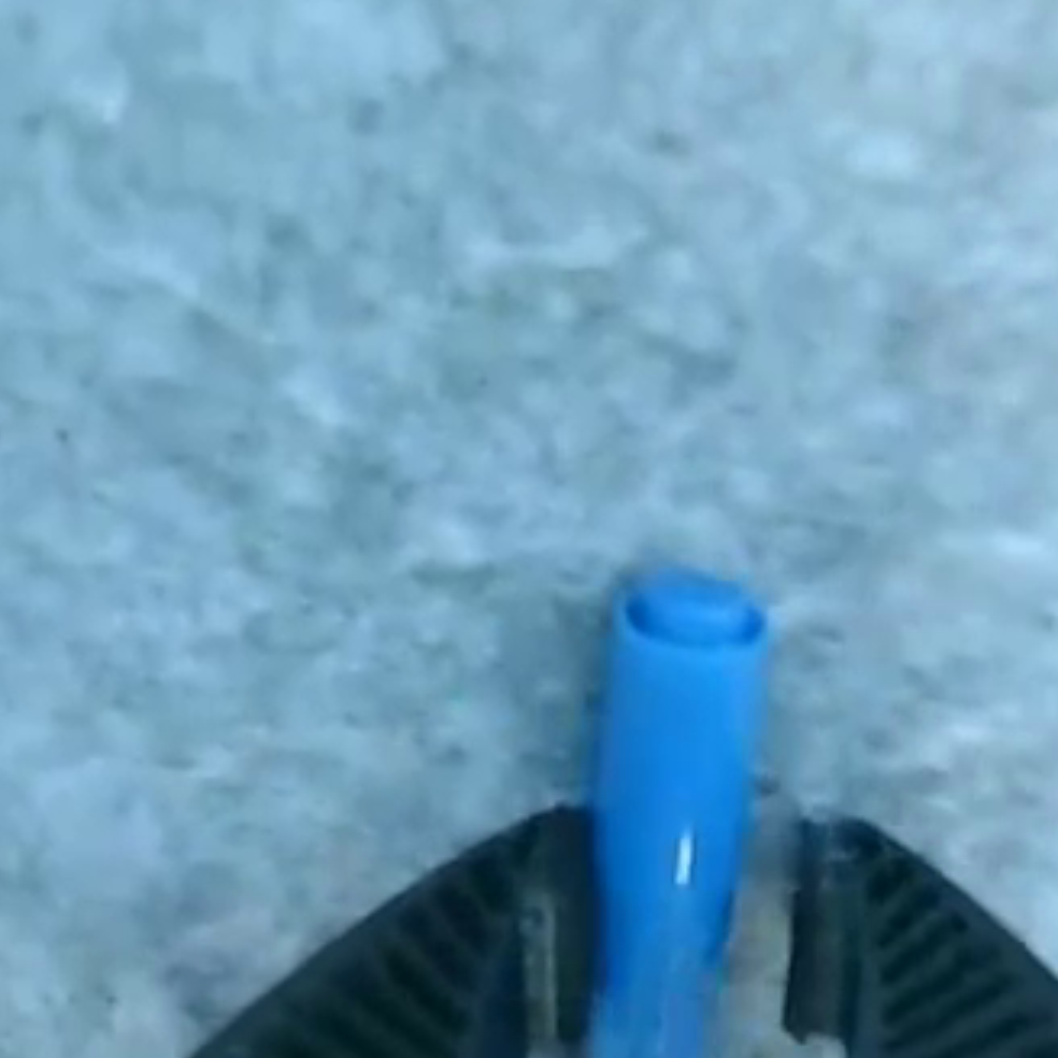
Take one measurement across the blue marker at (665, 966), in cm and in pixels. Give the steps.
Physical size ≈ 1.0 cm
Endpoints: (596, 959), (721, 973)
Apparent size = √((721 - 596)² + (973 - 959)²) = 126 px
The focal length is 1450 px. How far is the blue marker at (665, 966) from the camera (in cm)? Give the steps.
Distance from the camera = focal length × physical size / apparent size = 1450 × 1.0 / 126 = 11.5 cm
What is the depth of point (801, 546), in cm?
11.6
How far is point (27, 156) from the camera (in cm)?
10.7
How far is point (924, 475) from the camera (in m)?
0.113
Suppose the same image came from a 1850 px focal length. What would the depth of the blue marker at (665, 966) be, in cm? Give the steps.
Distance from the camera = focal length × physical size / apparent size = 1850 × 1.0 / 126 = 14.7 cm
